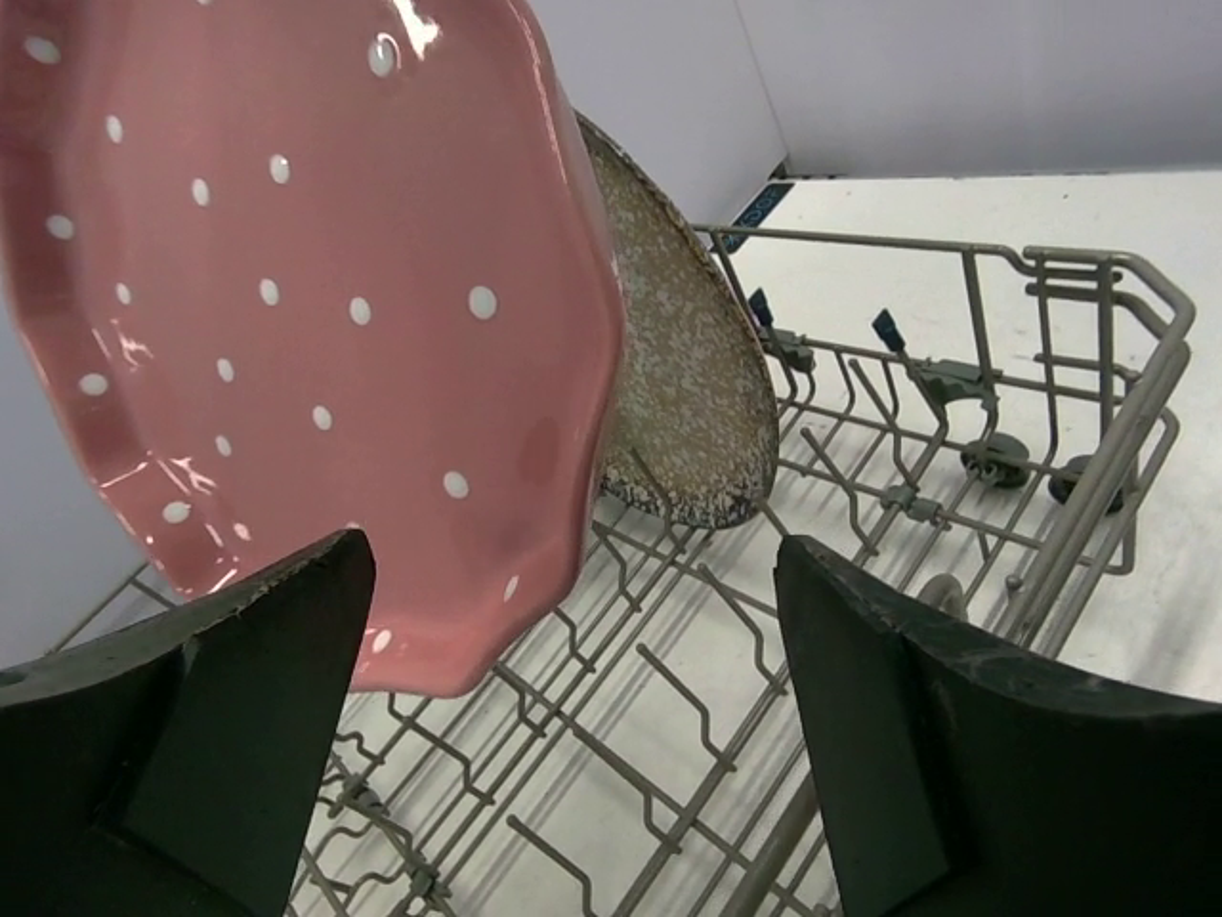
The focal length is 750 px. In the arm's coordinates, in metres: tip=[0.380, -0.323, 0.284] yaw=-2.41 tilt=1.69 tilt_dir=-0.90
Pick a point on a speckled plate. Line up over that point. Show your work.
Speckled plate: at (694, 400)
Going straight down, the gripper lands: below the picture
Offset right in the picture ~ -0.006 m
Offset up in the picture ~ 0.199 m
Picture right, in the arm's axes = (cos(yaw), sin(yaw)) = (cos(-2.41), sin(-2.41)) = (-0.744, -0.668)
Picture up, in the arm's axes = (-sin(yaw), cos(yaw)) = (0.668, -0.744)
Move = offset right * picture right + offset up * picture up = -0.006 * (-0.744, -0.668) + 0.199 * (0.668, -0.744) = (0.137, -0.144) m
Goal = tip + move = (0.380, -0.323) + (0.137, -0.144) = (0.517, -0.467) m
Length of the move = sqrt(0.137**2 + (-0.144)**2) = 0.199 m
Already lined up (within 0.02 m)? 0.199 >= 0.02, so no
